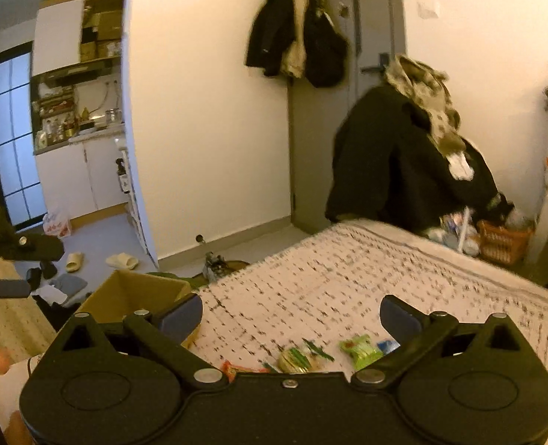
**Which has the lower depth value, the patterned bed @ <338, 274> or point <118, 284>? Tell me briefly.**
Closer: point <118, 284>

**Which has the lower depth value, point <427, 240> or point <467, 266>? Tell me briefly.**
Closer: point <467, 266>

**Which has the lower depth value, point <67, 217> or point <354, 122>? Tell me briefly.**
Closer: point <354, 122>

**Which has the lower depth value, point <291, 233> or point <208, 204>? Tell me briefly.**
Closer: point <208, 204>

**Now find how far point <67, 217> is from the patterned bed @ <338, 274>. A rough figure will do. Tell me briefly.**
~91 in

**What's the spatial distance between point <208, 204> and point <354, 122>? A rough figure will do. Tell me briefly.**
Close to 37 in.

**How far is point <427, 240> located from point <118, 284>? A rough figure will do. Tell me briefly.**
Roughly 26 in in a straight line.

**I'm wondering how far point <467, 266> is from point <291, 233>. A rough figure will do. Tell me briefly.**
Roughly 50 in.

